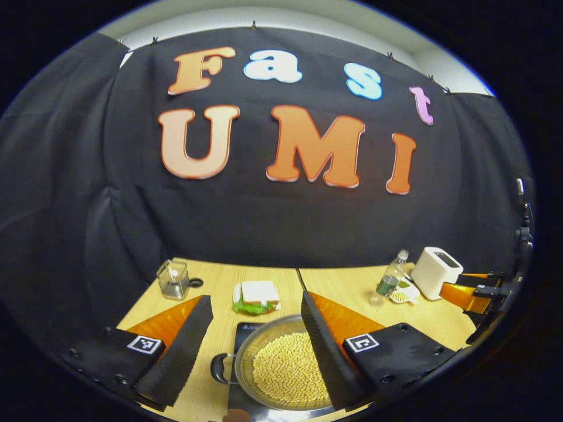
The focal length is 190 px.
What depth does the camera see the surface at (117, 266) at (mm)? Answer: 506 mm
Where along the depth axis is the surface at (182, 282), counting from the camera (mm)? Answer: 494 mm
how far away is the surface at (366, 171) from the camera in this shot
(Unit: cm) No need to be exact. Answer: 63 cm
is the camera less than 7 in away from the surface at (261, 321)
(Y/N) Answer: N
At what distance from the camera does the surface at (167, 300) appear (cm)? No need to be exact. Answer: 46 cm
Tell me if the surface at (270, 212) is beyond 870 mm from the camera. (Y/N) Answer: N
